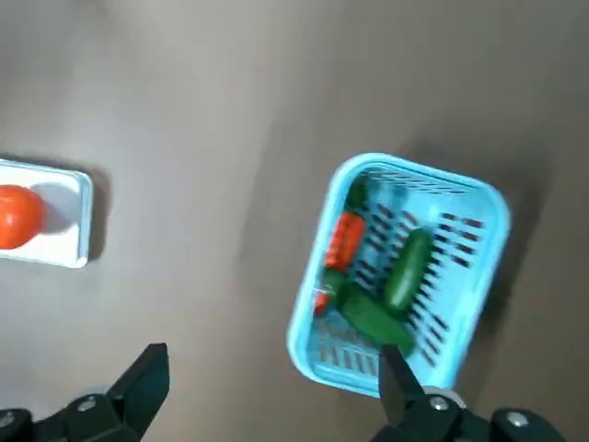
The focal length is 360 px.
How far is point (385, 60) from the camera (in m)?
0.515
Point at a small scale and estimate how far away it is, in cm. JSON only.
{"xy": [66, 191], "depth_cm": 51.7}
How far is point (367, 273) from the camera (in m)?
0.557
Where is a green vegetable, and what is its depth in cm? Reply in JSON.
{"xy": [401, 287], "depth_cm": 51.5}
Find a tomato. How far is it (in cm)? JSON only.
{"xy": [21, 204], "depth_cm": 45.8}
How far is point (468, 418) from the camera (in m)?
0.096
